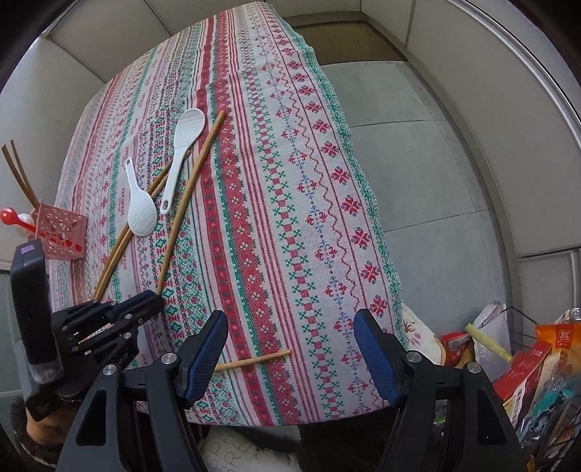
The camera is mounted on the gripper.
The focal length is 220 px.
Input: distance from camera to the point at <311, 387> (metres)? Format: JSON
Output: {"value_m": 0.174}
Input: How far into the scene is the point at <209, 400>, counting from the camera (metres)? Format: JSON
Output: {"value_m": 0.189}
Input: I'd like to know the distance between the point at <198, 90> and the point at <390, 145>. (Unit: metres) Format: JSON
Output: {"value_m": 0.481}
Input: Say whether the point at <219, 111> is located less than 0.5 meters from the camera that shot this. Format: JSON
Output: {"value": true}
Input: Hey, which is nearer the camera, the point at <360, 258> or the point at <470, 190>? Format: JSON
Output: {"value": "point at <360, 258>"}
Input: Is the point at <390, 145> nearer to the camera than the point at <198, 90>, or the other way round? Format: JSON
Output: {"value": "point at <198, 90>"}
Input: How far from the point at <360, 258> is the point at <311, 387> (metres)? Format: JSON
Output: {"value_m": 0.122}
